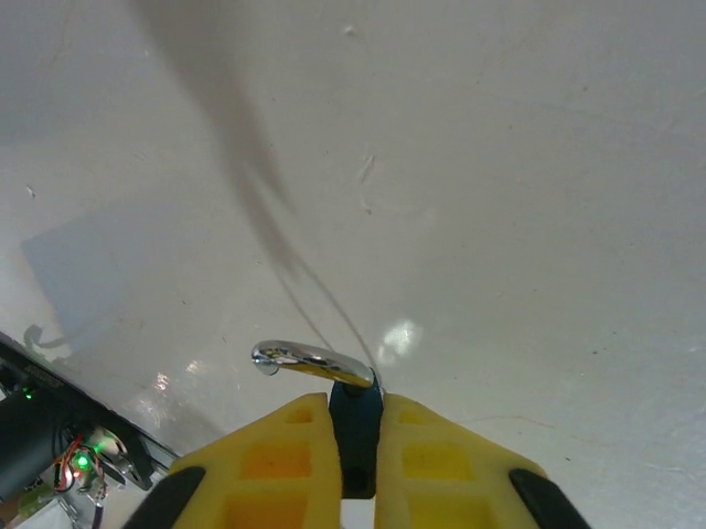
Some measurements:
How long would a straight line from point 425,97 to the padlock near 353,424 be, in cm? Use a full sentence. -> The actual distance between point 425,97 and the padlock near 353,424 is close to 6.5 centimetres.
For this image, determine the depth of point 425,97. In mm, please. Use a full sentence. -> From the lens, point 425,97 is about 79 millimetres away.
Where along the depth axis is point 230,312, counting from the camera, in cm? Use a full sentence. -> The depth of point 230,312 is 15.2 centimetres.
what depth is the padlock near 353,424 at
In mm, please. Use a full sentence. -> The camera sees the padlock near 353,424 at a depth of 87 millimetres.
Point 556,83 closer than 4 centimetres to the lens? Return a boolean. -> false
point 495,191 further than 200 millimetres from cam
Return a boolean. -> false
